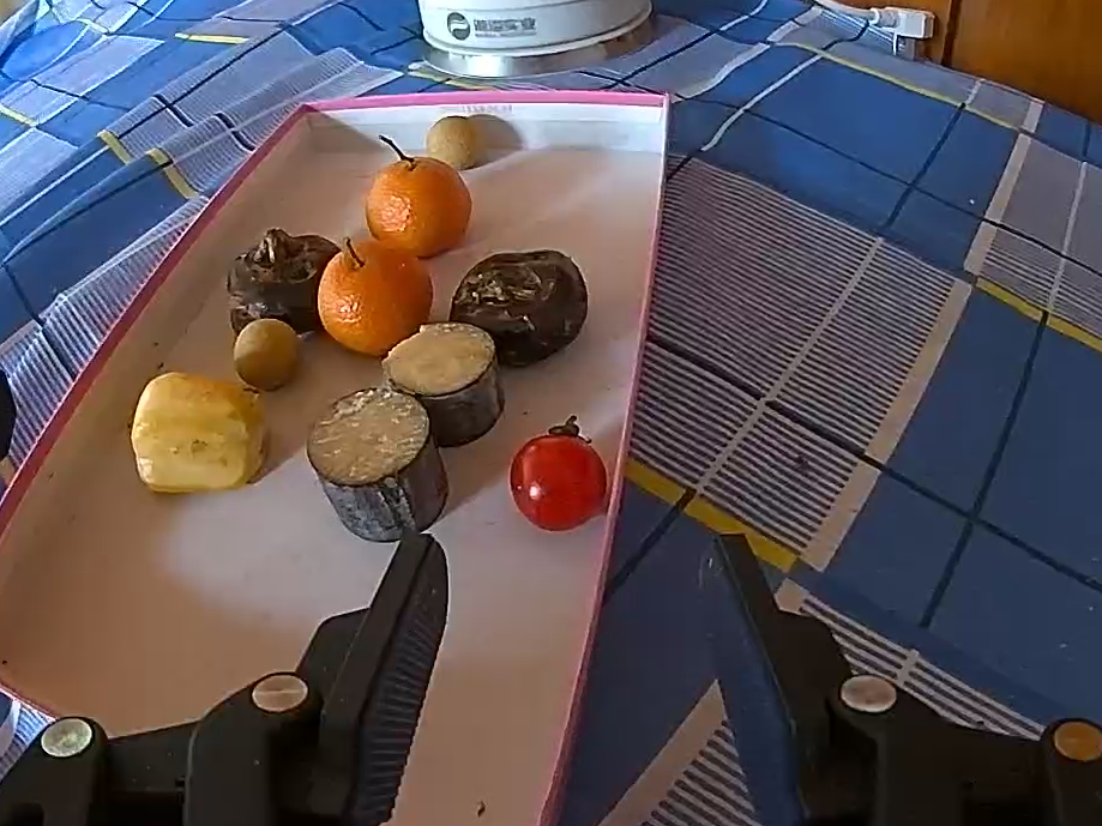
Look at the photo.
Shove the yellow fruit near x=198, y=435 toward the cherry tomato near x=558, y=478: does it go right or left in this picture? right
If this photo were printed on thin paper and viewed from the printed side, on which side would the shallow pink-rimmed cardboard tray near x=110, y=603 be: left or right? left
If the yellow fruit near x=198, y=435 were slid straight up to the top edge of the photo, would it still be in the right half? no
